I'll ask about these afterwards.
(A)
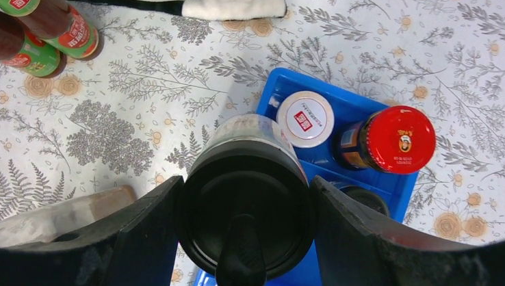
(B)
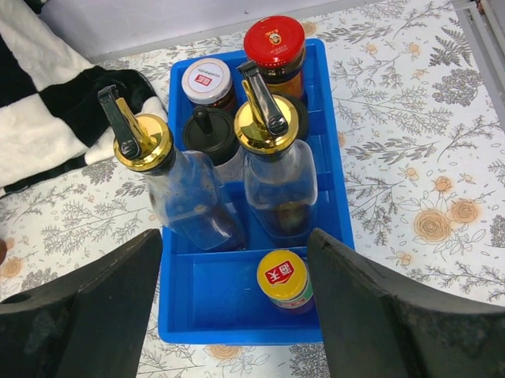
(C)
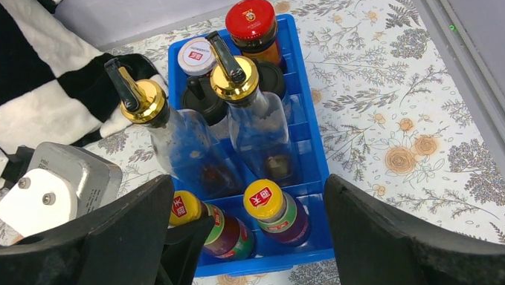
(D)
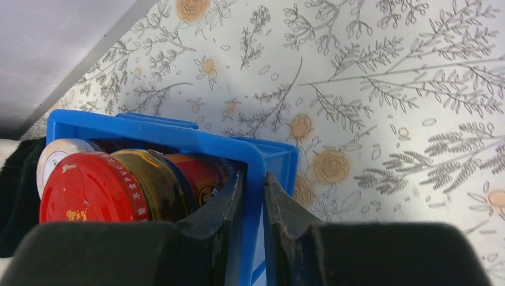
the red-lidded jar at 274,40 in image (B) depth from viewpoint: 0.37 meters
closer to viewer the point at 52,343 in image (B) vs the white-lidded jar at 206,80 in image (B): the point at 52,343 in image (B)
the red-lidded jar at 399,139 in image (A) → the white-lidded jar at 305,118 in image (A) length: 0.09 meters
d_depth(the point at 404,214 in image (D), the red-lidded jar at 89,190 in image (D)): 0.07 meters
